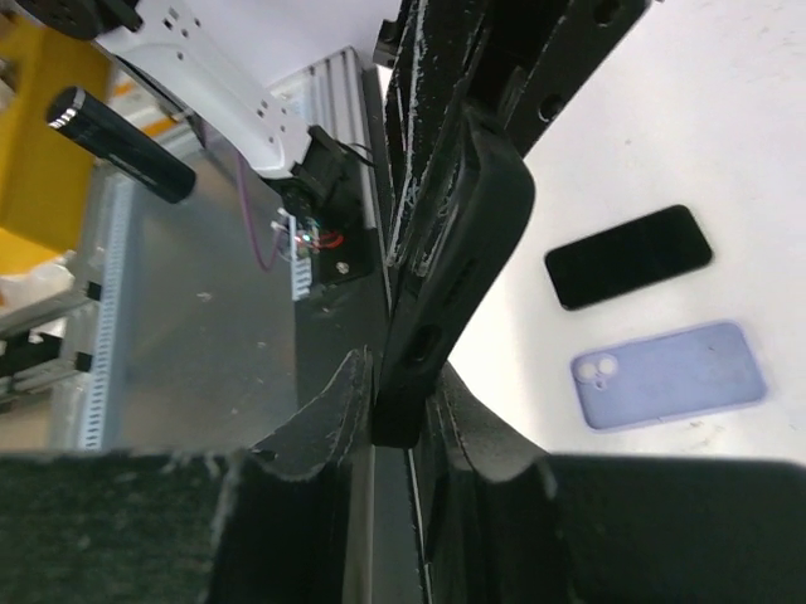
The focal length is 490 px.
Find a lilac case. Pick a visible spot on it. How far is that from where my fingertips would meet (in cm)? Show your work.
Where the fingertips would meet: at (400, 363), depth: about 14.9 cm
Lilac case: at (698, 370), depth: about 42.6 cm
Forward = object depth - fingertip depth = 42.6 - 14.9 = 27.7 cm
Right of the fingertips: about 25.9 cm
Down from the fingertips: about 3.9 cm
Distance = sqrt(forward^2 + right^2 + down^2) = sqrt(27.7^2 + 25.9^2 + 3.9^2) = 38.1 cm
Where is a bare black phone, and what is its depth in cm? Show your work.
Pixel: (659, 246)
Edge pixels: (617, 225), (639, 287)
Apparent size = sqrt((639 - 617)^2 + (287 - 225)^2) = 66 px
Real size: about 6.7 cm
Distance = focal length * real size / apparent size = 490 * 6.7 / 66 = 49.7 cm
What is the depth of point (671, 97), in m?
0.52
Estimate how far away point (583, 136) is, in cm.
54.6
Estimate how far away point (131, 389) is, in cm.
69.5
